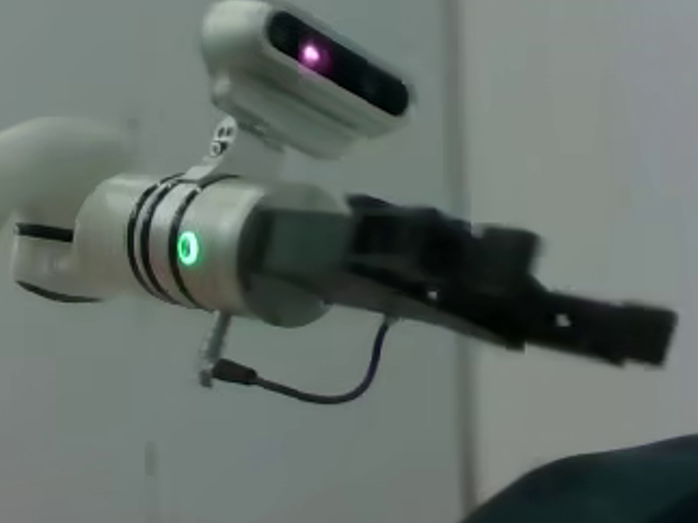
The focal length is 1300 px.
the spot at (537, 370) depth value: 125.5 cm
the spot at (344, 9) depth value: 146.0 cm
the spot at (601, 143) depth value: 107.8 cm
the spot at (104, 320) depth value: 145.3 cm
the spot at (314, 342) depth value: 146.7 cm
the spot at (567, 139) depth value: 117.4 cm
